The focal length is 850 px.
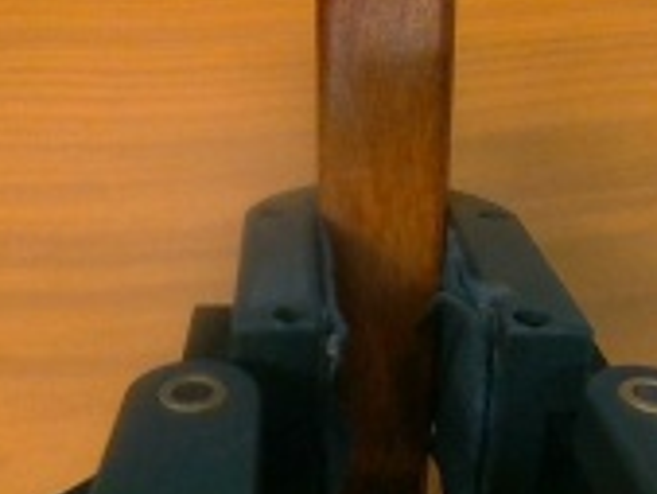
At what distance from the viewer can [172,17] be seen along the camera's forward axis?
0.560ft

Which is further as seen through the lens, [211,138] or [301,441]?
[211,138]

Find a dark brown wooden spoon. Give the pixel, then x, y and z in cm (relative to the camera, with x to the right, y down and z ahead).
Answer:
(386, 110), at (0.6, -1.3, 8.2)

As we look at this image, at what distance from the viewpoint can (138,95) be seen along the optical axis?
0.540ft

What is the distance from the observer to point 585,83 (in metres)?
0.14

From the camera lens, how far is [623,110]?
0.14 meters

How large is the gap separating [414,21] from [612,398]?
0.126ft

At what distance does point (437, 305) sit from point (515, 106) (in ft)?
0.22

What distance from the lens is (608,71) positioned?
14.5 cm

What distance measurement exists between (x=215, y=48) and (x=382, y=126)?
0.298ft

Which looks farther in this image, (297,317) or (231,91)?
(231,91)

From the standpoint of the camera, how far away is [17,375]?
0.15 meters

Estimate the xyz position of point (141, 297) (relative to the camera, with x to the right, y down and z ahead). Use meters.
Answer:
(-0.033, 0.009, 0.147)

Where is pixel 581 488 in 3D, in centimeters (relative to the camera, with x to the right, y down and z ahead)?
(2.2, 2.1, 7.5)

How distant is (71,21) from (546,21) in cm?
9.7

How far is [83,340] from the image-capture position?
14.6cm

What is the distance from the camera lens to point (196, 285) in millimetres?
145

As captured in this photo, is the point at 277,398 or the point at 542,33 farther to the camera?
the point at 542,33
